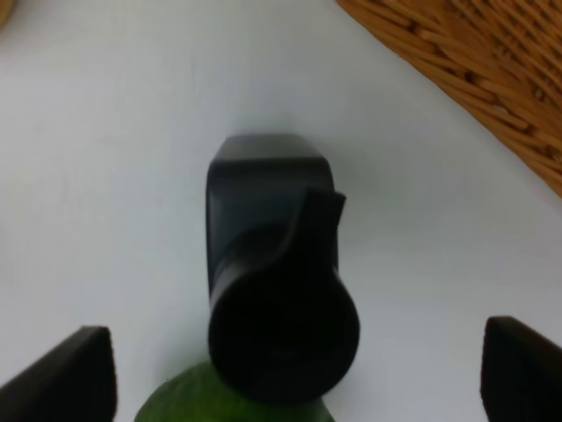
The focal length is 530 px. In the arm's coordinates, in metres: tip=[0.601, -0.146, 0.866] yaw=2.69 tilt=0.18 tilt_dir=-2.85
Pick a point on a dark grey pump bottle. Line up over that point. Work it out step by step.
Dark grey pump bottle: pixel (284, 327)
Going straight down, the gripper lands at: (297, 338)
Error right in the image ≈ -0.004 m
Error up in the image ≈ 0.003 m
Image right, in the arm's axes = (cos(yaw), sin(yaw)) = (cos(2.69), sin(2.69)) = (-0.900, 0.436)
Image up, in the arm's axes = (-sin(yaw), cos(yaw)) = (-0.436, -0.900)
Move = error right * image right + error up * image up = -0.004 * (-0.900, 0.436) + 0.003 * (-0.436, -0.900) = (0.002, -0.004) m
Goal = tip + move = (0.601, -0.146) + (0.002, -0.004) = (0.603, -0.150) m
Length of the move = sqrt(0.002^2 + (-0.004)^2) = 0.004 m
Lined up to begin with (within 0.02 m)? 0.004 < 0.02, so yes
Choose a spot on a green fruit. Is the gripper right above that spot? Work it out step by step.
Green fruit: pixel (196, 396)
Going straight down, the gripper lands at: (297, 338)
Error right in the image ≈ -0.029 m
Error up in the image ≈ -0.072 m
Image right, in the arm's axes = (cos(yaw), sin(yaw)) = (cos(2.69), sin(2.69)) = (-0.900, 0.436)
Image up, in the arm's axes = (-sin(yaw), cos(yaw)) = (-0.436, -0.900)
Move = error right * image right + error up * image up = -0.029 * (-0.900, 0.436) + (-0.072) * (-0.436, -0.900) = (0.057, 0.052) m
Goal = tip + move = (0.601, -0.146) + (0.057, 0.052) = (0.658, -0.094) m
Length of the move = sqrt(0.057^2 + 0.052^2) = 0.077 m
Lined up (within 0.02 m)? 0.077 >= 0.02, so no
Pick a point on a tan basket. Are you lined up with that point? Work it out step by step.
Tan basket: pixel (515, 90)
Going straight down, the gripper lands at: (297, 338)
Error right in the image ≈ 0.100 m
Error up in the image ≈ 0.051 m
Image right, in the arm's axes = (cos(yaw), sin(yaw)) = (cos(2.69), sin(2.69)) = (-0.900, 0.436)
Image up, in the arm's axes = (-sin(yaw), cos(yaw)) = (-0.436, -0.900)
Move = error right * image right + error up * image up = 0.100 * (-0.900, 0.436) + 0.051 * (-0.436, -0.900) = (-0.112, -0.002) m
Goal = tip + move = (0.601, -0.146) + (-0.112, -0.002) = (0.489, -0.148) m
Length of the move = sqrt((-0.112)^2 + (-0.002)^2) = 0.112 m
Lined up (within 0.02 m)? 0.112 >= 0.02, so no
